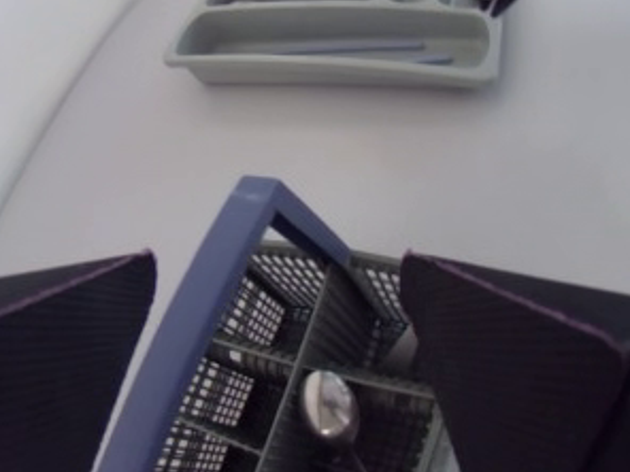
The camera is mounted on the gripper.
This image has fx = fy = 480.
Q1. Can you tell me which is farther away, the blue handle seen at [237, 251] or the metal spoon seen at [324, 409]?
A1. The metal spoon.

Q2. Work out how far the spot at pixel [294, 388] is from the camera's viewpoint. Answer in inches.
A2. 9.1 inches.

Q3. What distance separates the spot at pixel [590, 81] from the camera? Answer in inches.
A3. 14.5 inches.

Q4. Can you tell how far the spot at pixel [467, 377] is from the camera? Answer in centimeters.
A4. 8.0 centimeters.

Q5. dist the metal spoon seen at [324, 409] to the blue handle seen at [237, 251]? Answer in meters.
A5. 0.111 meters.

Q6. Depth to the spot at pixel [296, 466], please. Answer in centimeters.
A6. 24.5 centimeters.

